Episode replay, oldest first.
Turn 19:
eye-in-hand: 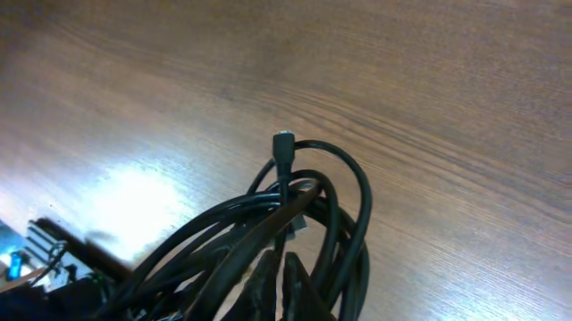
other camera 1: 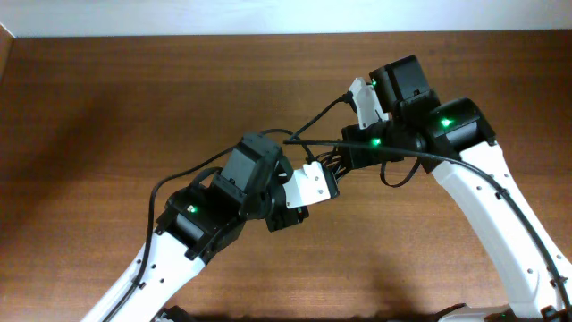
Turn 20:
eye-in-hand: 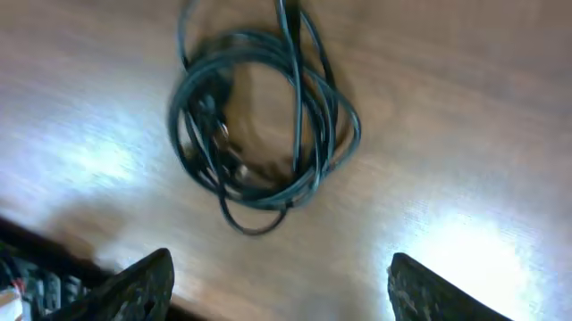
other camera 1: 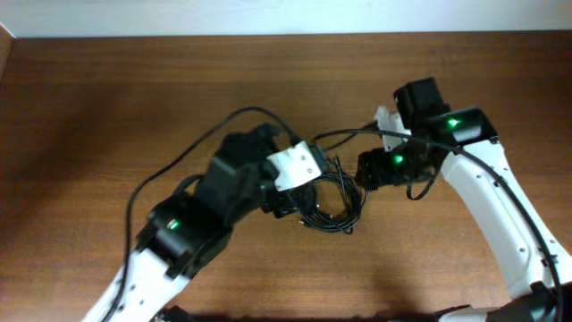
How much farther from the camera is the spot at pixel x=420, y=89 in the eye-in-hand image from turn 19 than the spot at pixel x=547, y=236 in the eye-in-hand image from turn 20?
75 mm
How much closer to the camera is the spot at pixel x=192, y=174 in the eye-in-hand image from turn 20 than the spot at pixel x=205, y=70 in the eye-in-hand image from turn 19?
102 mm
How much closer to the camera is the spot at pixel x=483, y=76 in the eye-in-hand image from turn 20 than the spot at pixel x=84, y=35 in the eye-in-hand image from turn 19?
265 mm
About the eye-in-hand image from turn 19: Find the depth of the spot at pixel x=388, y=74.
310 mm
